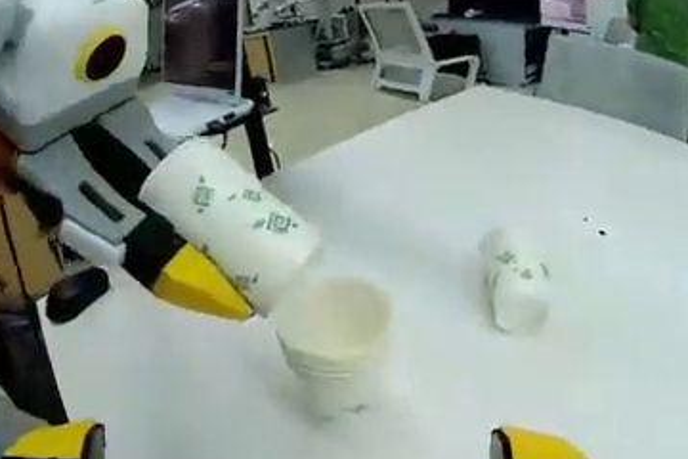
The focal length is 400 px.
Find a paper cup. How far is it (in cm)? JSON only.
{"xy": [213, 203], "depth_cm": 18.8}
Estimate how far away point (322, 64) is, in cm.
498.6
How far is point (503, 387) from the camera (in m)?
0.278
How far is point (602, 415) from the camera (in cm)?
22.5
